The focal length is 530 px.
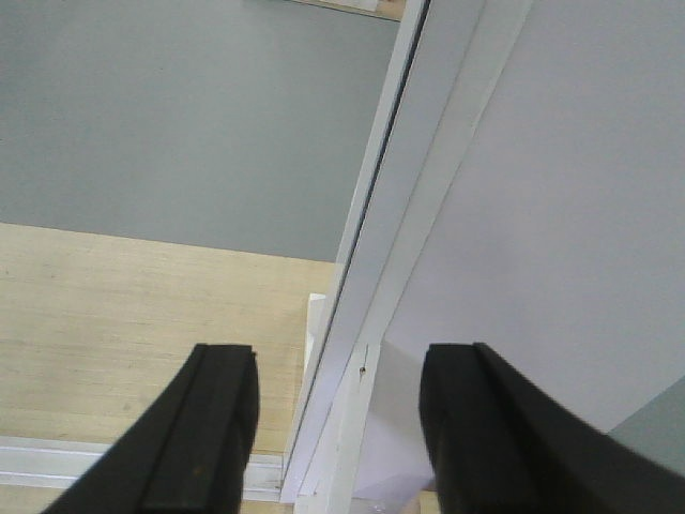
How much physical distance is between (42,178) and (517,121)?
155.8cm

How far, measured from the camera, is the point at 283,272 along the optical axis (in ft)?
4.782

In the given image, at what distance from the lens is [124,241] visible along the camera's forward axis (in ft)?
4.744

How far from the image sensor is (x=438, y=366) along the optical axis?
0.109 metres

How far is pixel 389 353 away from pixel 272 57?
186.8 centimetres

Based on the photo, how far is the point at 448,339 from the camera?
59.9 centimetres

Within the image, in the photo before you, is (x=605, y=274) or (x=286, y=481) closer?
(x=605, y=274)

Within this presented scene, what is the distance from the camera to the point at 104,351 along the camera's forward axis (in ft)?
3.988

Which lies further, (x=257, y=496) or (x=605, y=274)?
(x=257, y=496)

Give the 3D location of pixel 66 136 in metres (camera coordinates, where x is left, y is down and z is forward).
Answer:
(0.871, -0.324, 1.725)

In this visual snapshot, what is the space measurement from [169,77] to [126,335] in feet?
3.774

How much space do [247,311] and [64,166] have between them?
77.2 centimetres

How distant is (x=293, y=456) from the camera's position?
2.873ft

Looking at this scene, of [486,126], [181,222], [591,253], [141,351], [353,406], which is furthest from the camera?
[181,222]

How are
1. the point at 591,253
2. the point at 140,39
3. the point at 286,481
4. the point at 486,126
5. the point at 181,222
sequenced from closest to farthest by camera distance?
the point at 486,126, the point at 591,253, the point at 286,481, the point at 181,222, the point at 140,39

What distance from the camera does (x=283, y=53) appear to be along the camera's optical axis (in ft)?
7.422

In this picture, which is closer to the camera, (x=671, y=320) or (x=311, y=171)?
(x=671, y=320)

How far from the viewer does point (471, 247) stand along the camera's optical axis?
476 millimetres

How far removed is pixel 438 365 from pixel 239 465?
4.3cm

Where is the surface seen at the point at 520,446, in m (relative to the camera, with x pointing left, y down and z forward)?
(-0.029, 0.034, 0.085)

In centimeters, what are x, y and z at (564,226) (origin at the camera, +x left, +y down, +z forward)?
(-19.7, -0.9, 46.1)

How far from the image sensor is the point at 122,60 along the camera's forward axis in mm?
2056

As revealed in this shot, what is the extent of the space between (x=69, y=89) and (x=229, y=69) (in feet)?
1.919
